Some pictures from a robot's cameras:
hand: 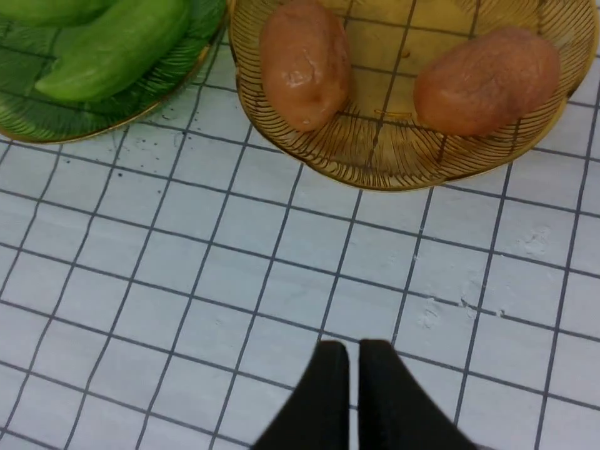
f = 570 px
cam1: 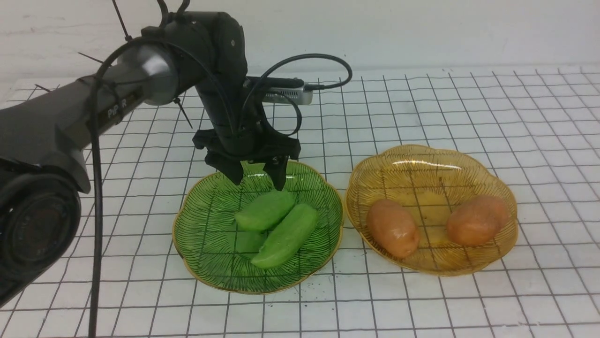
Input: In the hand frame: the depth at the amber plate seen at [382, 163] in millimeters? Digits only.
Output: 409
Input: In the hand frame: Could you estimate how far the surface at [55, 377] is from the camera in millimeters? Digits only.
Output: 409
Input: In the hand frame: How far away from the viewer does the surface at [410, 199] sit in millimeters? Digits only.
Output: 400
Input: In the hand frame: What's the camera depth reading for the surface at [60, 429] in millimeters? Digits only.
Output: 395
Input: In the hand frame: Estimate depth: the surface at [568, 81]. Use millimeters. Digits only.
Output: 365
